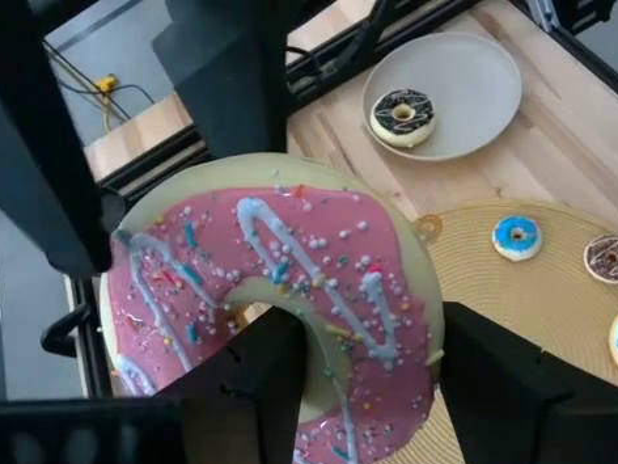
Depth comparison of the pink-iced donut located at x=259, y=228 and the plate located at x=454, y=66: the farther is the plate.
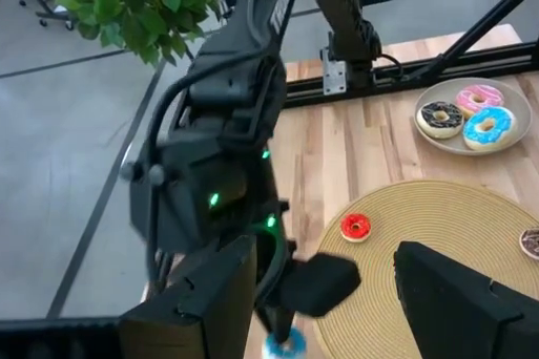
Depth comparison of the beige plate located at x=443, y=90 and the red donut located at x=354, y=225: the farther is the beige plate.
